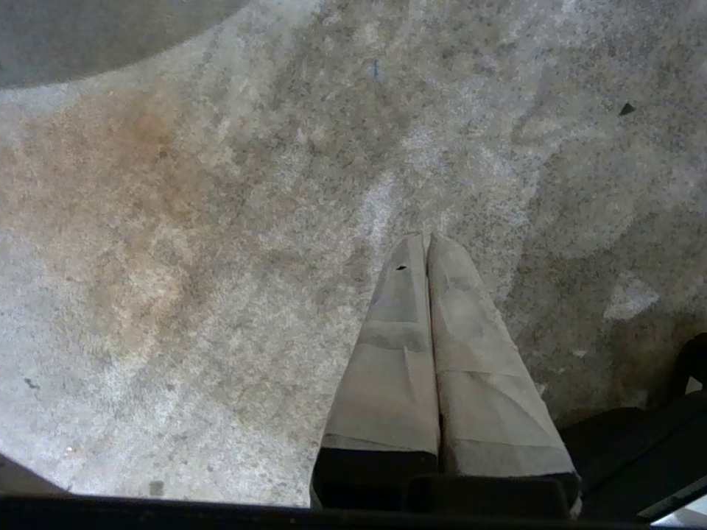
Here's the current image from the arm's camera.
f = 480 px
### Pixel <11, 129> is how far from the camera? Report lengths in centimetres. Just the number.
51.4

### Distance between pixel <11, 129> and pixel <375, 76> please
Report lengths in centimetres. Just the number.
38.3

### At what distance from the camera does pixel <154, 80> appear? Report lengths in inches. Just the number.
19.3

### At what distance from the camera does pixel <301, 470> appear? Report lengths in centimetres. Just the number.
56.3

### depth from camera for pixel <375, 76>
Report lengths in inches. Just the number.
18.5

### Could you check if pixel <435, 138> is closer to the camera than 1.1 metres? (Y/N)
Y.

